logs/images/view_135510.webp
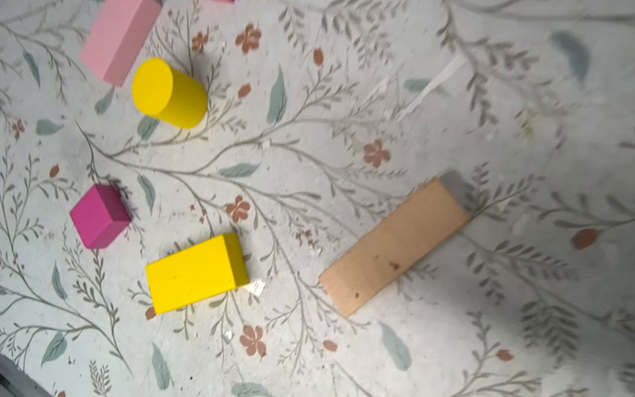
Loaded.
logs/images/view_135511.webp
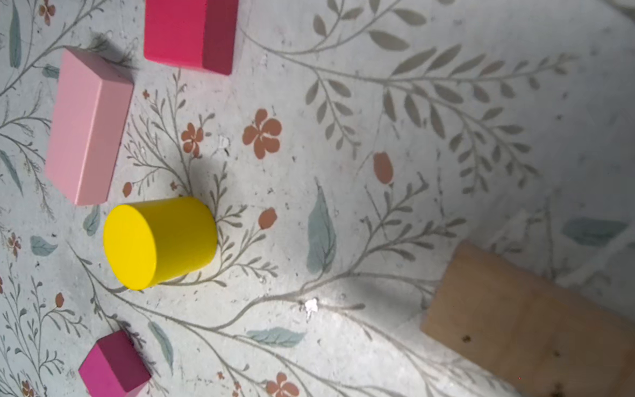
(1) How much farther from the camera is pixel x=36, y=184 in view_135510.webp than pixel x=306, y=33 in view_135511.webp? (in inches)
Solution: 6.4
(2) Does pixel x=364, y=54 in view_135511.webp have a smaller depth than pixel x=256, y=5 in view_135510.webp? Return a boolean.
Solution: True
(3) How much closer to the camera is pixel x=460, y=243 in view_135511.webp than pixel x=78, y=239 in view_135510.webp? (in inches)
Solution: 6.5
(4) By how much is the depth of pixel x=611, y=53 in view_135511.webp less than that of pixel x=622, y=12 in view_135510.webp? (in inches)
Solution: 2.9
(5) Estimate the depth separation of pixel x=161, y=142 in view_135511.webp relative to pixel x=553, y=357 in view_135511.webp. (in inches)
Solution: 3.1
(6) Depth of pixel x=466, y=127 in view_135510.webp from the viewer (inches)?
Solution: 7.0
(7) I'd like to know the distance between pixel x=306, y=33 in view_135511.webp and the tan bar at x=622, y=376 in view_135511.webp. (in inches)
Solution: 4.9
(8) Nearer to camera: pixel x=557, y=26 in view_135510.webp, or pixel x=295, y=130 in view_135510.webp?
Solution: pixel x=557, y=26 in view_135510.webp
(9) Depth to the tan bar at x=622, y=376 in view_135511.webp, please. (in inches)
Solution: 3.1
